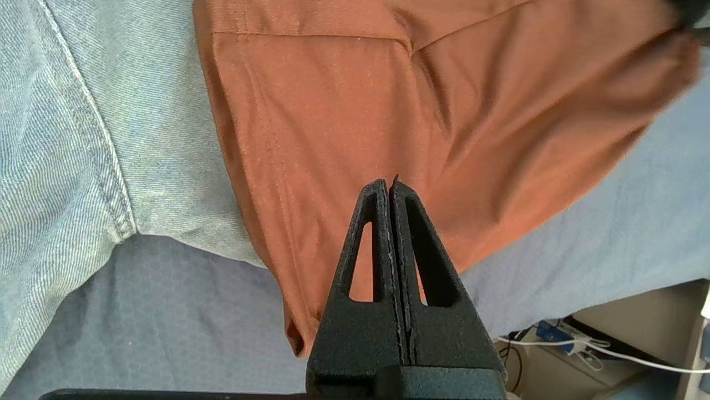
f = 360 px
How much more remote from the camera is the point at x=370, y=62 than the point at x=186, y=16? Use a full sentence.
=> The difference in camera distance, the point at x=370, y=62 minus the point at x=186, y=16, is 39 millimeters.
